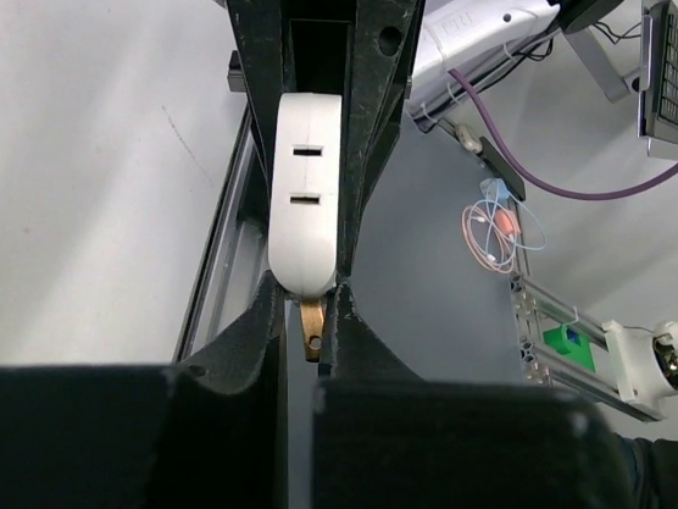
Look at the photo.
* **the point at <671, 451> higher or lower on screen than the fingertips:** lower
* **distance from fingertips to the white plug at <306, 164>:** 4.6 centimeters
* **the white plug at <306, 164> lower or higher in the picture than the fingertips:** higher
